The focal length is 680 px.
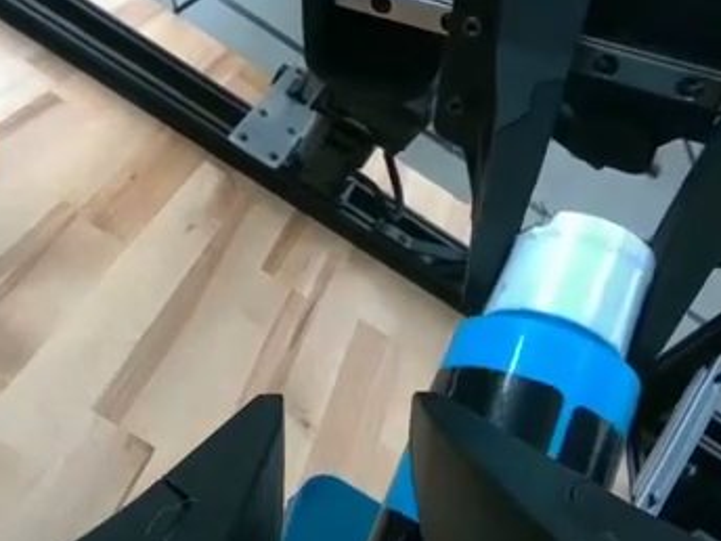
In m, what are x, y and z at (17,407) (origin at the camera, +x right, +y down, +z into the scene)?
(-0.185, 0.074, 0.346)

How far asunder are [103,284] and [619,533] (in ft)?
1.36

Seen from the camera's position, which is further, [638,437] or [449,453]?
[638,437]

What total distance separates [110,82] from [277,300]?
0.25 meters

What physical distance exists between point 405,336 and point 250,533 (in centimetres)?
49.7

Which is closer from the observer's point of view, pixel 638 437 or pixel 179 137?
pixel 179 137

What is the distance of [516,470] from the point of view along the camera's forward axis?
79 millimetres

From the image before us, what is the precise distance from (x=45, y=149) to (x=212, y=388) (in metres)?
0.22

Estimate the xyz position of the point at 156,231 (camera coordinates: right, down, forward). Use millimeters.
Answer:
(-151, -28, 489)

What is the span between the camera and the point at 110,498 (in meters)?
0.34

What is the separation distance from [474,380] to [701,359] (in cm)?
56.4

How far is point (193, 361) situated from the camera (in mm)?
431

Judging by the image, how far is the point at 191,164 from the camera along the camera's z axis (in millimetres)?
562

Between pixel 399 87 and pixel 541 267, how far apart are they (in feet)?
0.34

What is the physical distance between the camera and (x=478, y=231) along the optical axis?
13.6cm

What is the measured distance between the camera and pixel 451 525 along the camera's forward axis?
3.48 inches

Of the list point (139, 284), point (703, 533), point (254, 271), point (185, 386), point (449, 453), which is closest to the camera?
point (449, 453)

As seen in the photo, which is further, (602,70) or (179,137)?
(179,137)

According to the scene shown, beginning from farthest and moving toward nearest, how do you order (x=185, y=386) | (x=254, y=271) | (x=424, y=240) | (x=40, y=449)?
1. (x=424, y=240)
2. (x=254, y=271)
3. (x=185, y=386)
4. (x=40, y=449)

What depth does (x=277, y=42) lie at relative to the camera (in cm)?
265.5

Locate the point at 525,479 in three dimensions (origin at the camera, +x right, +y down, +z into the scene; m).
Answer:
(0.018, 0.023, 0.076)

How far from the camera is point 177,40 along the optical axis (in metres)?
0.67

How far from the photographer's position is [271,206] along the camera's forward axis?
22.95 inches
